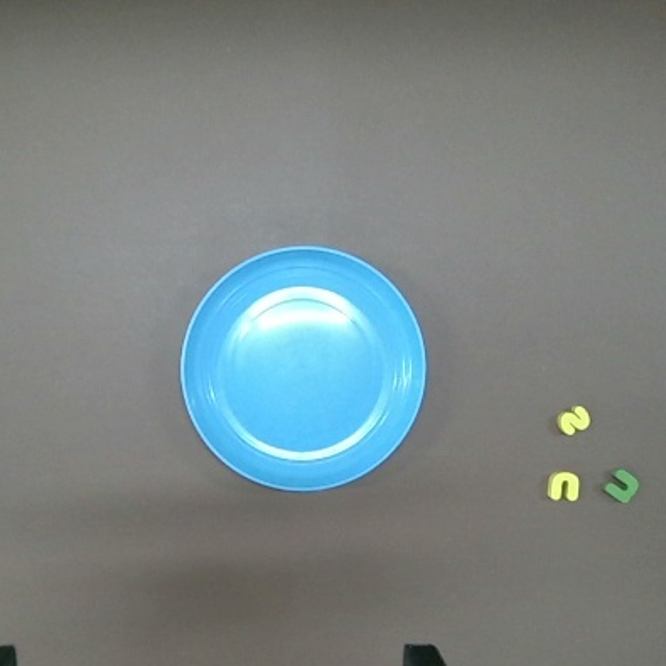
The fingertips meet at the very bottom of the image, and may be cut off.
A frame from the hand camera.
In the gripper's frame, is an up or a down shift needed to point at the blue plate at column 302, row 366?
up

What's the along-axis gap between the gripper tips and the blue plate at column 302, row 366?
38.6 cm

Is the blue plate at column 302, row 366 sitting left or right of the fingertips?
right

